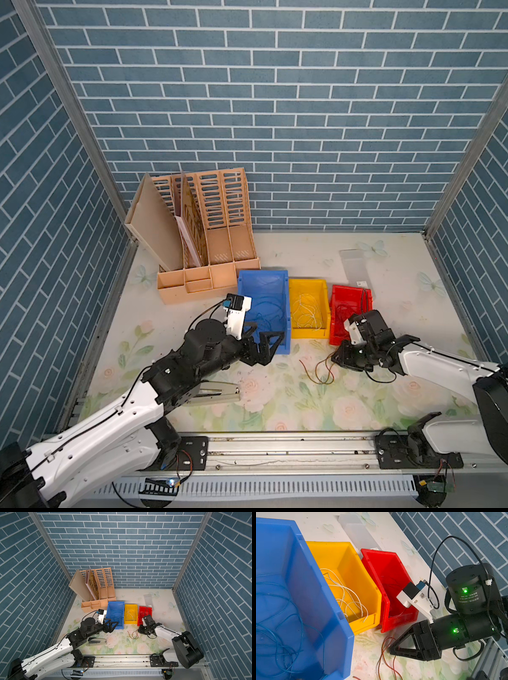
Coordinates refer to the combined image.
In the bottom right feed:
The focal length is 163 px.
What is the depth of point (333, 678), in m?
0.223
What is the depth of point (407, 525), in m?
0.787
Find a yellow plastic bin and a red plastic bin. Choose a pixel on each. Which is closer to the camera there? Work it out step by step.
Yellow plastic bin: pixel (349, 563), depth: about 36.8 cm
Red plastic bin: pixel (392, 572), depth: about 44.9 cm
Comparison: 36.8 < 44.9
Closer: yellow plastic bin
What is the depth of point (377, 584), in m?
0.342
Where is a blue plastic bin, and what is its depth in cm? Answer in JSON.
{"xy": [311, 572], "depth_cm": 23.7}
